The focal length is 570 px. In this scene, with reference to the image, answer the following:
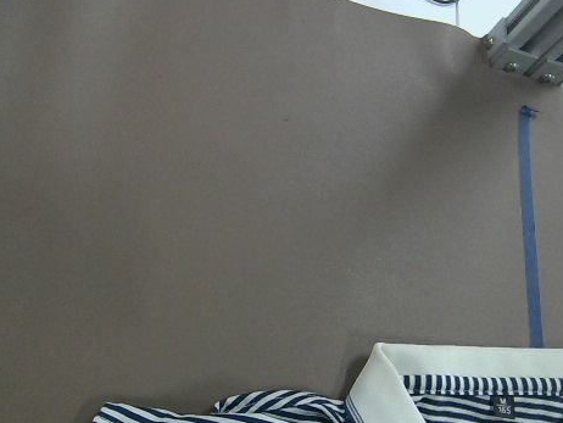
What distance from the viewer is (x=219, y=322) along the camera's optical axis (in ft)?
1.064

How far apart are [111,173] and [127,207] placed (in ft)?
0.081

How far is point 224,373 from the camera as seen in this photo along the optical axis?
31.4 cm

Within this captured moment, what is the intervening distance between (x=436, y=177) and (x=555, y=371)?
0.148 metres

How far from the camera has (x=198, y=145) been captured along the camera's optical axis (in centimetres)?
36.8

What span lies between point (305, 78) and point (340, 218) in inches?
4.33

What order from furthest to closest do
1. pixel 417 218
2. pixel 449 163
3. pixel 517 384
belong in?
pixel 449 163 > pixel 417 218 > pixel 517 384

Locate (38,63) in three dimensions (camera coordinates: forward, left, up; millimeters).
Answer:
(359, 155, 94)

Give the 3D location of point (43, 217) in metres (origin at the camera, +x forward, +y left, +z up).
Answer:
(0.320, 0.137, -0.003)

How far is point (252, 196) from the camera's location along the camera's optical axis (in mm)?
363

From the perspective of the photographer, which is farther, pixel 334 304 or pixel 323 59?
pixel 323 59

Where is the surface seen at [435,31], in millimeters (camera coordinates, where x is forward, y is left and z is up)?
(469, -123, 144)

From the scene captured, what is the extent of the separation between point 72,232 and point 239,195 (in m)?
0.104

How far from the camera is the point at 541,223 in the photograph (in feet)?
1.376

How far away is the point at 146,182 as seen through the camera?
0.347 metres

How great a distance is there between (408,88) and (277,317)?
210mm

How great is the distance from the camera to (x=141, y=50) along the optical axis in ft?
1.265

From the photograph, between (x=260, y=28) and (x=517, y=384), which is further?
(x=260, y=28)

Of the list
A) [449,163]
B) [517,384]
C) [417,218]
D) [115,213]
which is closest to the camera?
[115,213]

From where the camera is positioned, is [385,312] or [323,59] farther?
[323,59]

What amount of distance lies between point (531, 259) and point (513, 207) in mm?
39

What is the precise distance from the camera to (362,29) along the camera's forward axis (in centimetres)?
44.9

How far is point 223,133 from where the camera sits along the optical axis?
0.376m
